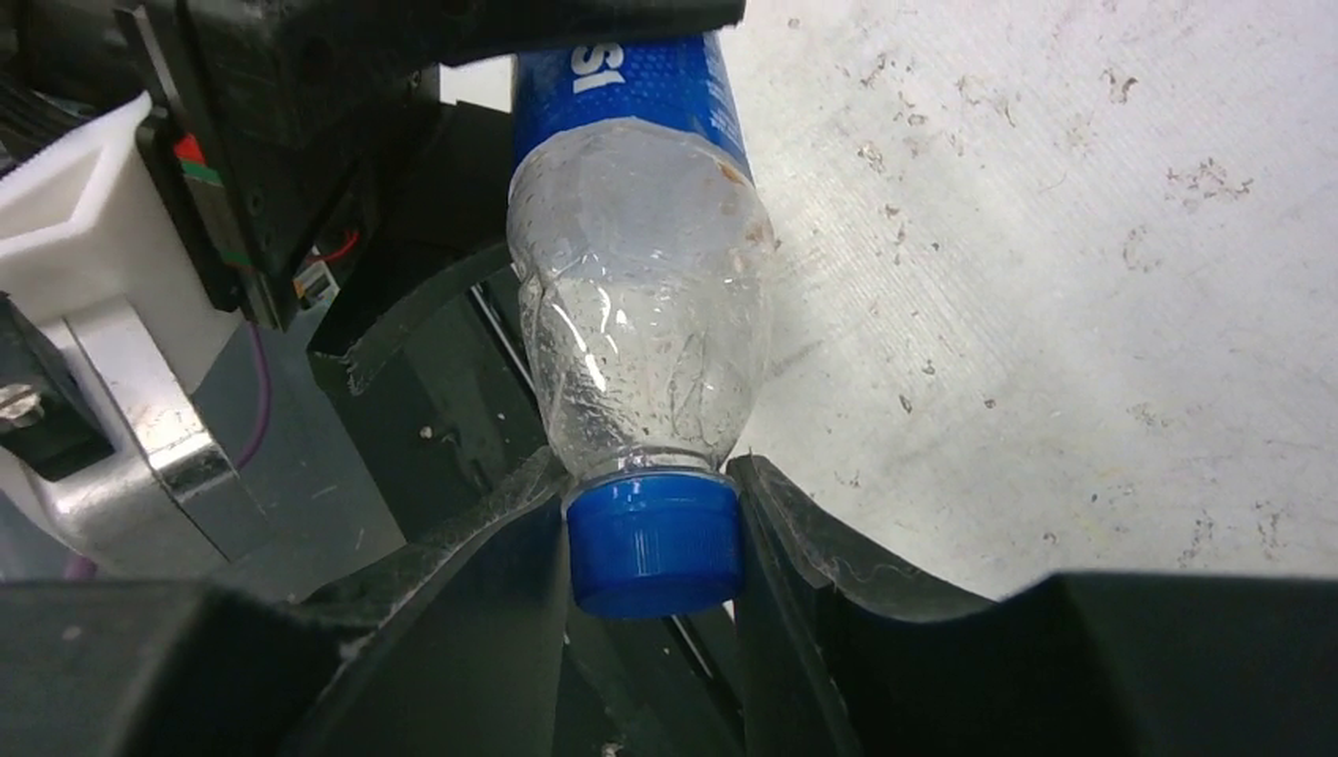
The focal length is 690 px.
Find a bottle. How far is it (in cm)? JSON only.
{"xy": [638, 224], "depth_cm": 12.9}
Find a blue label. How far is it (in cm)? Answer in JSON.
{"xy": [657, 82], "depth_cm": 14.7}
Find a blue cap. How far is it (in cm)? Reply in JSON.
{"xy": [652, 524], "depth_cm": 11.0}
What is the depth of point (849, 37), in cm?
41.3
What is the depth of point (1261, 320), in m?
0.35
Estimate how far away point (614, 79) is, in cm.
14.6
